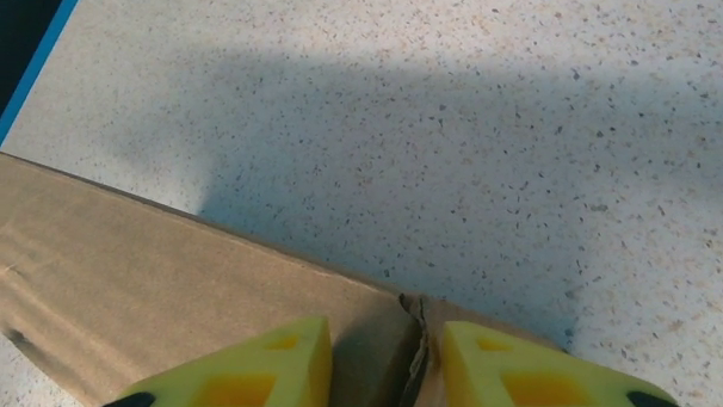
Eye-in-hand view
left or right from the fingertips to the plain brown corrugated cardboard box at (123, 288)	Left.
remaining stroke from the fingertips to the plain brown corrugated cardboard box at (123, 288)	4.2 centimetres.
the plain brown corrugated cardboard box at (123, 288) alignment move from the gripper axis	Left: 8.0 centimetres / down: 2.2 centimetres.
